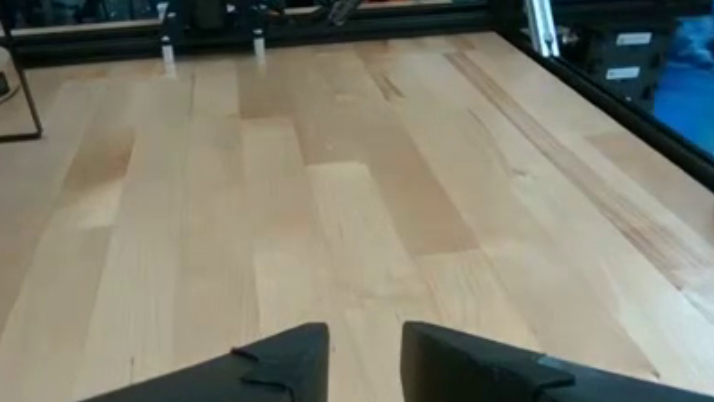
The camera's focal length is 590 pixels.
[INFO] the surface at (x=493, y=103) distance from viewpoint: 61 centimeters
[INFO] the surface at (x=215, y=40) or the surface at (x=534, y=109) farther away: the surface at (x=215, y=40)
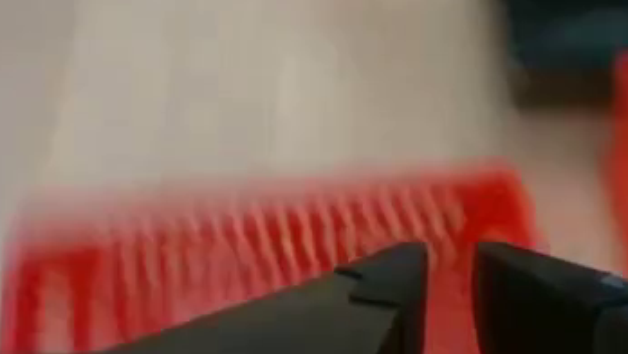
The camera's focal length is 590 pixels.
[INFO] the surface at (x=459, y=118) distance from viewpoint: 26 centimeters
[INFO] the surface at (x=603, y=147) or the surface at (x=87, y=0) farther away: the surface at (x=87, y=0)
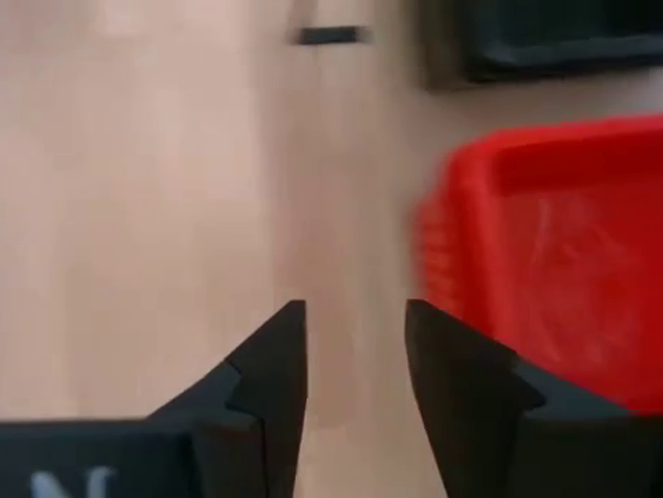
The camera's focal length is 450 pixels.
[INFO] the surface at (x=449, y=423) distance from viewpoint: 8 centimeters
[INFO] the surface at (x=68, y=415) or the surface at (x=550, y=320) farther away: the surface at (x=550, y=320)
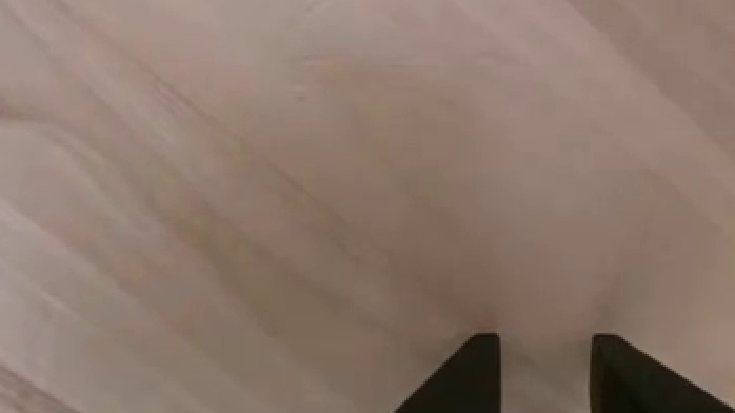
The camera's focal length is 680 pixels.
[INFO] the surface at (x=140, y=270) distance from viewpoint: 10 centimeters
